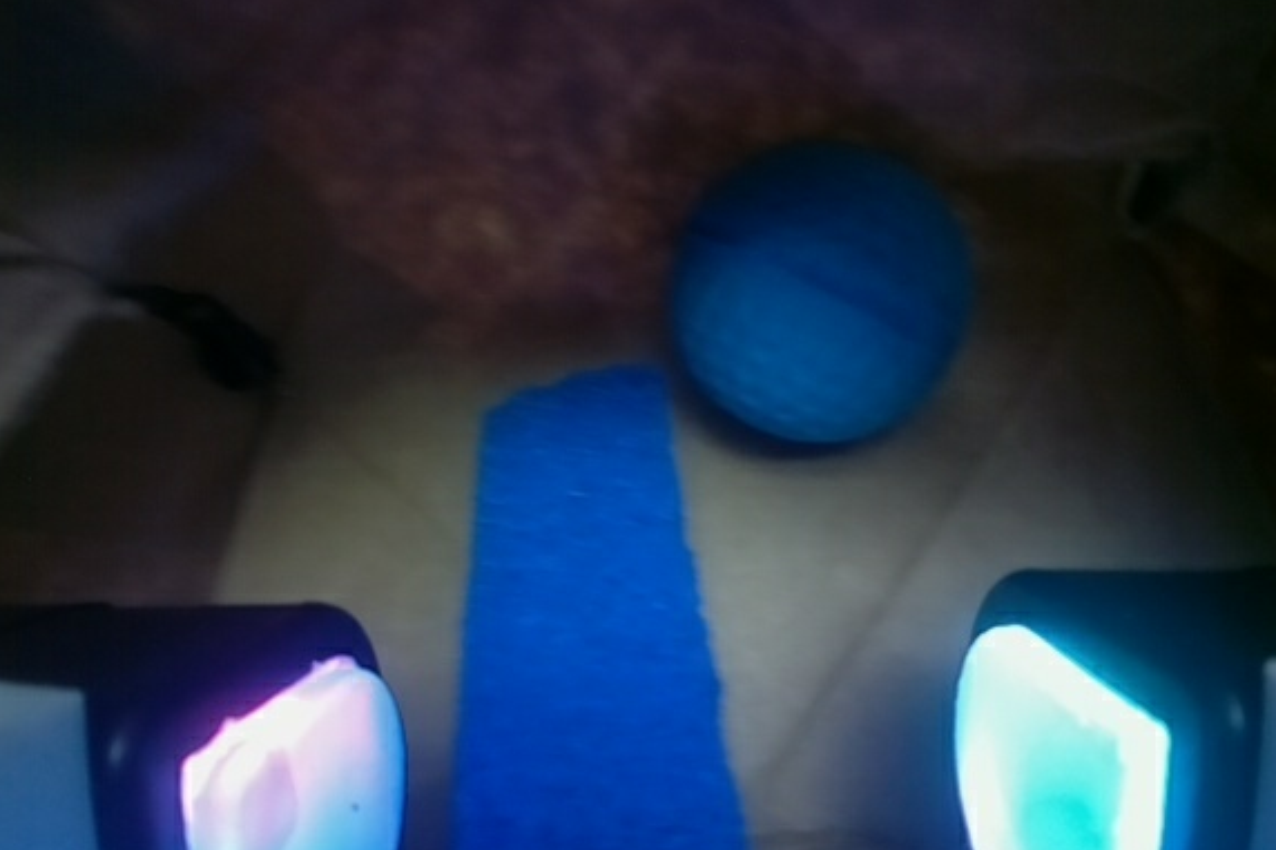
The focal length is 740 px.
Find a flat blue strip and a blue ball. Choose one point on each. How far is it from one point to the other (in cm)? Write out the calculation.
Flat blue strip: pixel (596, 645), depth: about 7.8 cm
Blue ball: pixel (822, 288), depth: about 8.8 cm
Offset across the image: about 4.8 cm
Depth offset = 8.8 - 7.8 = 1.0 cm
Total distance = sqrt(offset across the image^2 + depth offset^2) = sqrt(4.8^2 + 1.0^2) = 4.9 cm
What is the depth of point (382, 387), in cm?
12.2
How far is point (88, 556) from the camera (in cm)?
9.6
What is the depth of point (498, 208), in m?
0.119
